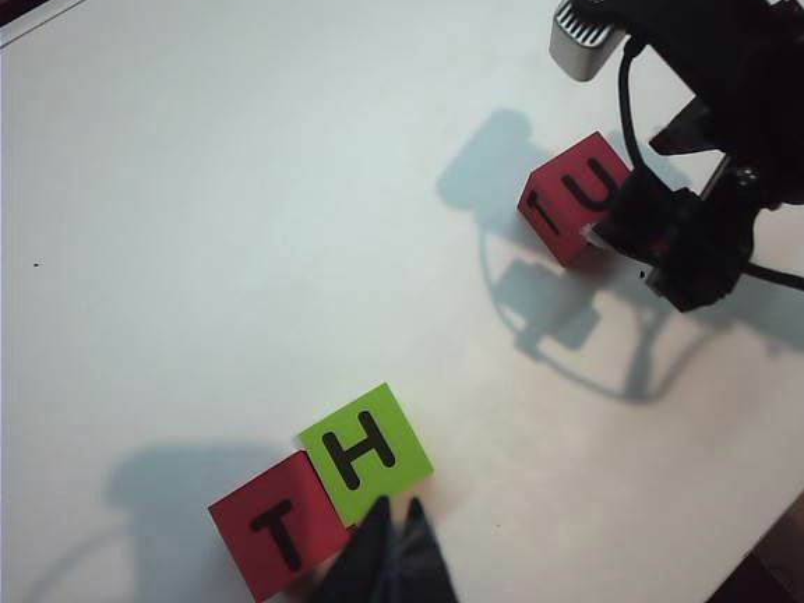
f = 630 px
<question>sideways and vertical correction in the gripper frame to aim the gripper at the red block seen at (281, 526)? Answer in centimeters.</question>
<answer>left 7.7, then down 17.7</answer>
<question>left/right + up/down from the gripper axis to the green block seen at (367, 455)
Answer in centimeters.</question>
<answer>left 3.8, then down 15.6</answer>
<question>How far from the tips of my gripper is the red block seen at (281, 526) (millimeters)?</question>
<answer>239</answer>
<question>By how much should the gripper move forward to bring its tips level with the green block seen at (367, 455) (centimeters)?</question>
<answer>16.8</answer>
